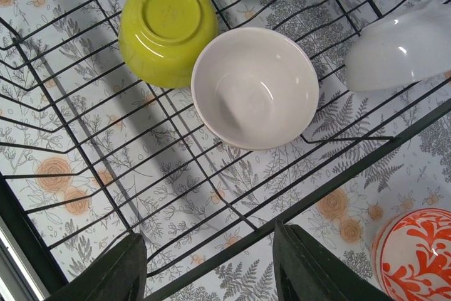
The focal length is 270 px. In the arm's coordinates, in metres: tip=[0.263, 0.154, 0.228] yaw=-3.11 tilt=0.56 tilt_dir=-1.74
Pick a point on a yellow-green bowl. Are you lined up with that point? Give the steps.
Yellow-green bowl: at (167, 37)
Spot straight below the gripper: (187, 202)
Error right in the image ≈ -0.022 m
Error up in the image ≈ 0.159 m
Image right, in the arm's axes = (cos(yaw), sin(yaw)) = (cos(-3.11), sin(-3.11)) = (-1.000, -0.032)
Image up, in the arm's axes = (-sin(yaw), cos(yaw)) = (0.032, -1.000)
Move = error right × image right + error up × image up = -0.022 × (-1.000, -0.032) + 0.159 × (0.032, -1.000) = (0.027, -0.158) m
Goal = tip + move = (0.263, 0.154) + (0.027, -0.158) = (0.290, -0.004) m
Distance to move = √(0.027² + (-0.158)²) = 0.160 m
Lined up (within 0.02 m)? 0.160 ≥ 0.02, so no
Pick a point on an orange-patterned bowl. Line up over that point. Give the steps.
Orange-patterned bowl: at (422, 254)
Spot straight below the gripper: (187, 202)
Error right in the image ≈ 0.274 m
Error up in the image ≈ -0.063 m
Image right, in the arm's axes = (cos(yaw), sin(yaw)) = (cos(-3.11), sin(-3.11)) = (-1.000, -0.032)
Image up, in the arm's axes = (-sin(yaw), cos(yaw)) = (0.032, -1.000)
Move = error right × image right + error up × image up = 0.274 × (-1.000, -0.032) + (-0.063) × (0.032, -1.000) = (-0.276, 0.054) m
Goal = tip + move = (0.263, 0.154) + (-0.276, 0.054) = (-0.013, 0.208) m
Distance to move = √((-0.276)² + 0.054²) = 0.281 m
Lined up to begin with (within 0.02 m)? 0.281 ≥ 0.02, so no
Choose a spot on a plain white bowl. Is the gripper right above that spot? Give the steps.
Plain white bowl: at (255, 88)
Spot straight below the gripper: (187, 202)
Error right in the image ≈ 0.072 m
Error up in the image ≈ 0.125 m
Image right, in the arm's axes = (cos(yaw), sin(yaw)) = (cos(-3.11), sin(-3.11)) = (-1.000, -0.032)
Image up, in the arm's axes = (-sin(yaw), cos(yaw)) = (0.032, -1.000)
Move = error right × image right + error up × image up = 0.072 × (-1.000, -0.032) + 0.125 × (0.032, -1.000) = (-0.068, -0.127) m
Goal = tip + move = (0.263, 0.154) + (-0.068, -0.127) = (0.195, 0.027) m
Distance to move = √((-0.068)² + (-0.127)²) = 0.144 m
Lined up (within 0.02 m)? 0.144 ≥ 0.02, so no
